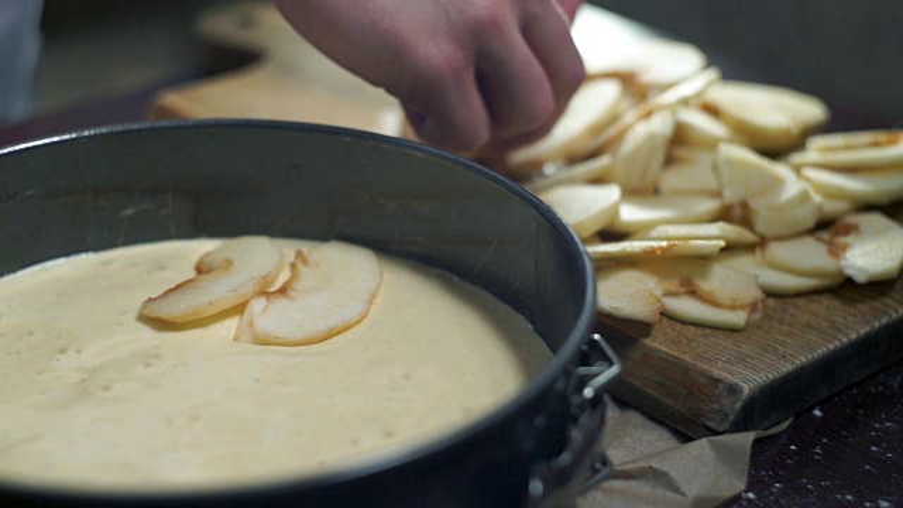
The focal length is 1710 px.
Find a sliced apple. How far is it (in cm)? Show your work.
Location: (315, 298)
Edge pixels: (240, 342), (377, 260)
Apparent size = sqrt((377 - 240)^2 + (342 - 260)^2) = 160 px
True size: about 6.3 cm
Depth = focal length * true size / apparent size = 1710 * 6.3 / 160 = 67.3 cm
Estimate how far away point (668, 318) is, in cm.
72.6
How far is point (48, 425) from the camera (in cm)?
60.2
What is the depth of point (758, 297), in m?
0.726
